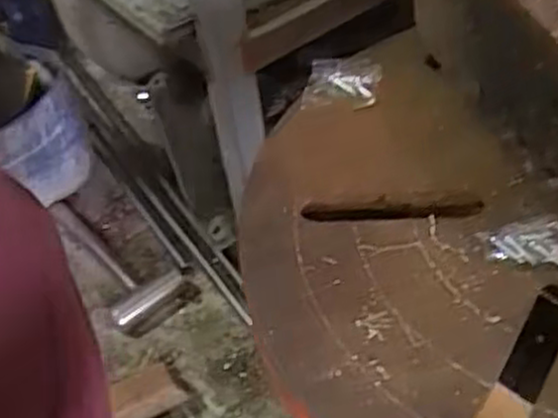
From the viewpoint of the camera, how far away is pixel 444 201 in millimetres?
341

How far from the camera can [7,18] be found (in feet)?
4.584

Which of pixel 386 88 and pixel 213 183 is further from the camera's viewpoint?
pixel 213 183

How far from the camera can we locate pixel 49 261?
0.376 meters

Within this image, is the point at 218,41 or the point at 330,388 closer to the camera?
the point at 330,388

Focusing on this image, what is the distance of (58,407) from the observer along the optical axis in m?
0.425

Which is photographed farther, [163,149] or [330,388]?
[163,149]

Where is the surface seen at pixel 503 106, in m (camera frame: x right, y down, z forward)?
(0.096, -0.044, 0.330)

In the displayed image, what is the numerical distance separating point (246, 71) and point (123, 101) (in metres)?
0.566

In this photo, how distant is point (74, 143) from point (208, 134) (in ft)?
0.620

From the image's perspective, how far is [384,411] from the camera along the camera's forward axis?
0.892ft

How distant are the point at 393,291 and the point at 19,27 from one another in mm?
1272

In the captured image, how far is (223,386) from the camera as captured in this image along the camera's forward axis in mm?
913

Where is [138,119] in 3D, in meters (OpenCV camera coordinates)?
(-0.225, -0.144, 1.270)

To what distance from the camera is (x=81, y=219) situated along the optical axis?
1.122m

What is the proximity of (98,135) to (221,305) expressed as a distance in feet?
1.386

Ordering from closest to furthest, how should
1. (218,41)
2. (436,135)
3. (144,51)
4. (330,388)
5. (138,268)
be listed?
(330,388)
(436,135)
(218,41)
(138,268)
(144,51)

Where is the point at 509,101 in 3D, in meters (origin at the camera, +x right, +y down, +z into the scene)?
(0.096, -0.045, 0.323)

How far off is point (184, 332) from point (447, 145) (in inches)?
26.49

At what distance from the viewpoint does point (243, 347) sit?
946 mm

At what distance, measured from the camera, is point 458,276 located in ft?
1.002

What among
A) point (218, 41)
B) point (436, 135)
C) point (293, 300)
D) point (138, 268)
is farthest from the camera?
point (138, 268)

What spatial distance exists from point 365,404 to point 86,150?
95.4 cm
